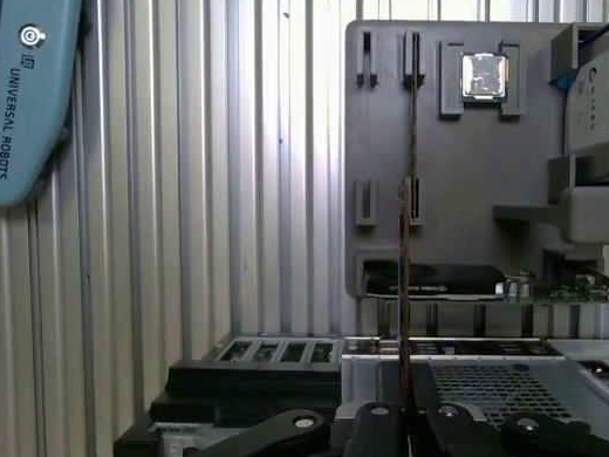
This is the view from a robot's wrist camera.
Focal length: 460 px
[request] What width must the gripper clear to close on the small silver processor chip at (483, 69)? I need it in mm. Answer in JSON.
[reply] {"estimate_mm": 34}
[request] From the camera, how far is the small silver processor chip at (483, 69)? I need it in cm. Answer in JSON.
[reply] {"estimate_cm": 34.6}
